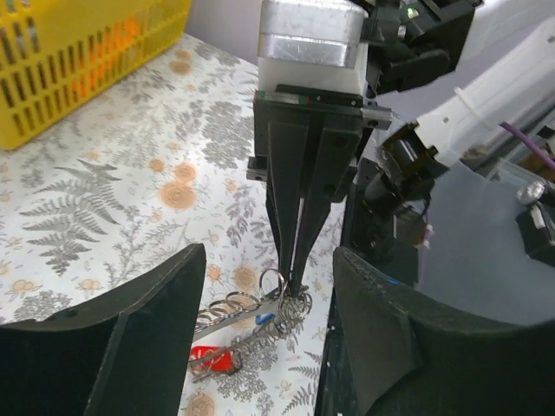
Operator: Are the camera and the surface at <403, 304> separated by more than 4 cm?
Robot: yes
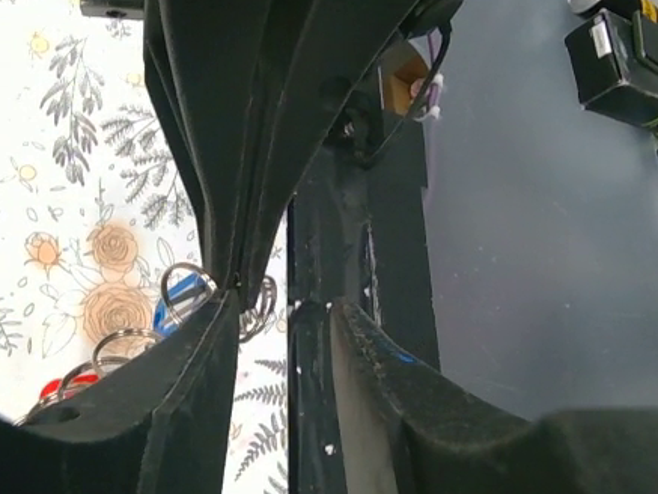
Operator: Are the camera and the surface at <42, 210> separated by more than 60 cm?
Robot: no
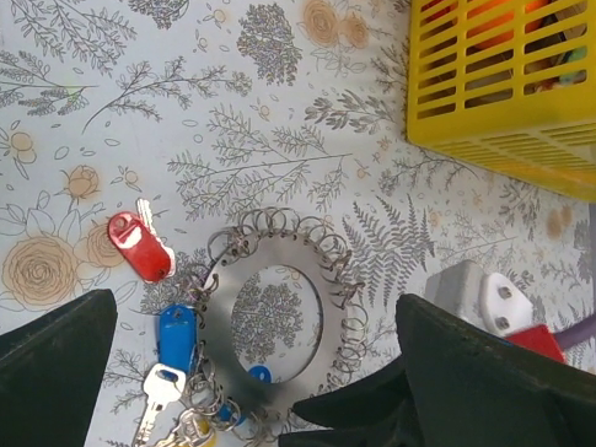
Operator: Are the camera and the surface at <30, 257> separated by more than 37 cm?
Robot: no
